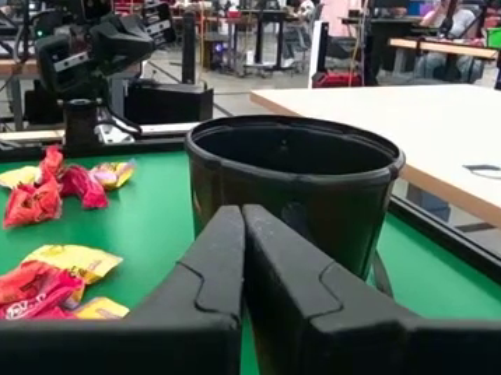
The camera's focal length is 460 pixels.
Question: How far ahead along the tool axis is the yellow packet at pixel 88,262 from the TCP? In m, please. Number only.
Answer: 0.256

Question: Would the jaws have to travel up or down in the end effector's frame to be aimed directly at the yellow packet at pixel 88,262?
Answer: down

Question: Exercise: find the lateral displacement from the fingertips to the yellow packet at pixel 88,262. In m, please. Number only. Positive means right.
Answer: -0.107

